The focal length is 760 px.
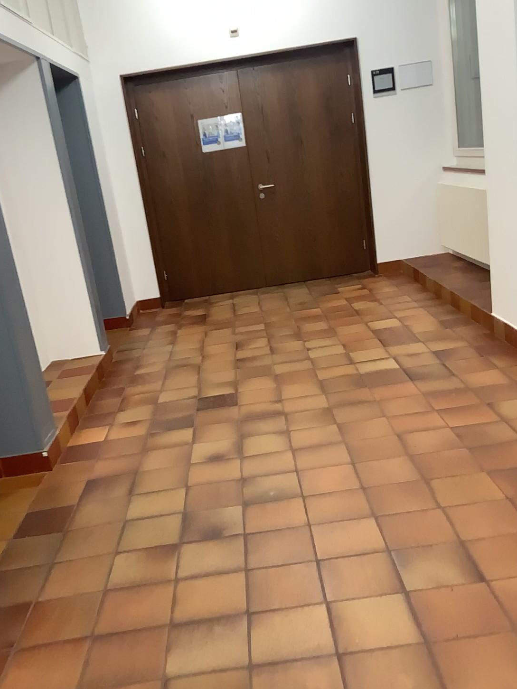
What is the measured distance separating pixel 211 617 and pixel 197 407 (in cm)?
203

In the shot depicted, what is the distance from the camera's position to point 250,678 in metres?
2.05

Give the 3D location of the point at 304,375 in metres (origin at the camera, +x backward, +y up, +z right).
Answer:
(-4.61, -0.19, 0.28)

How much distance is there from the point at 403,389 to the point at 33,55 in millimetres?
3012

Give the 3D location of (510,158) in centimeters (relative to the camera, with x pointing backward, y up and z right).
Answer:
(-427, 103, 140)

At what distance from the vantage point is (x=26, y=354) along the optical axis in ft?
12.3

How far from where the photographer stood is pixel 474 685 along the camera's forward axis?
1.91 metres

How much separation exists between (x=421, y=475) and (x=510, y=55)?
2440mm

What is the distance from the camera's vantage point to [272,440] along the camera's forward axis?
3.70m

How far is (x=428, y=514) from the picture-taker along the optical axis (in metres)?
2.78

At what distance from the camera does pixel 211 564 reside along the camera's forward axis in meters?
2.66

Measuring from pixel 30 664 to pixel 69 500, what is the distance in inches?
45.4

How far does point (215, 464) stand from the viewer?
11.5 feet

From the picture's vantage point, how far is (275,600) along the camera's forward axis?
2398 millimetres

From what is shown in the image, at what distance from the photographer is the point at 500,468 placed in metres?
3.07

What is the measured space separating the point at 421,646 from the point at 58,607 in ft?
3.97

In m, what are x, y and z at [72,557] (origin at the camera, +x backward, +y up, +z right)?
(-2.84, -0.81, -0.71)
